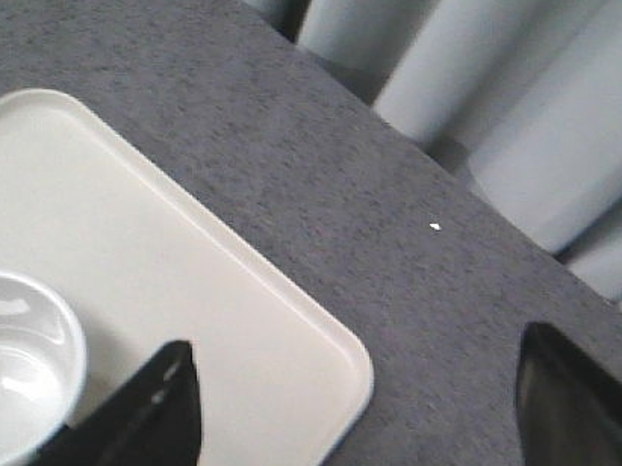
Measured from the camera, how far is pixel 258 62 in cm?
56.9

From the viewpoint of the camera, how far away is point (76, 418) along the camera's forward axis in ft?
1.37

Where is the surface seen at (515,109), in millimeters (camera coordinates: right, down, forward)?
(144, -87, 515)

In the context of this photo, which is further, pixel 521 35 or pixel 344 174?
pixel 344 174

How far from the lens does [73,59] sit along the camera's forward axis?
1.730ft

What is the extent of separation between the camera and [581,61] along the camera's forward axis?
444mm

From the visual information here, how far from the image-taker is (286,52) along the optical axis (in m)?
0.58

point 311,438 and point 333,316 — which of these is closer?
point 311,438

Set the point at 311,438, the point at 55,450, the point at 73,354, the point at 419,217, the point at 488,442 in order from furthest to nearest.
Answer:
1. the point at 419,217
2. the point at 488,442
3. the point at 311,438
4. the point at 73,354
5. the point at 55,450

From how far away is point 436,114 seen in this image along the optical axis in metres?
0.55

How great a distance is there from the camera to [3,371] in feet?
1.38

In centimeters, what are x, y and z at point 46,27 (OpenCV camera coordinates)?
(-18.7, -14.6, 53.4)

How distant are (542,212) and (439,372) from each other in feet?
0.47

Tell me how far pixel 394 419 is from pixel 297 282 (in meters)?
0.10

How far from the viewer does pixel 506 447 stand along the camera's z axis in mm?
473

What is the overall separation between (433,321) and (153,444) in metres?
0.42

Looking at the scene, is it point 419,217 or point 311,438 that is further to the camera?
point 419,217

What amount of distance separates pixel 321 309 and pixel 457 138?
0.19 metres

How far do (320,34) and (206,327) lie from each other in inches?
9.99

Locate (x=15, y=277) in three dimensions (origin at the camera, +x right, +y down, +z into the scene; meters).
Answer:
(-0.140, 0.021, 0.369)

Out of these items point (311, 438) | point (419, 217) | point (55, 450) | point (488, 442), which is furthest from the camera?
point (419, 217)

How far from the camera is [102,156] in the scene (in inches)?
19.44

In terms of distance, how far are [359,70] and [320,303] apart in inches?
8.30
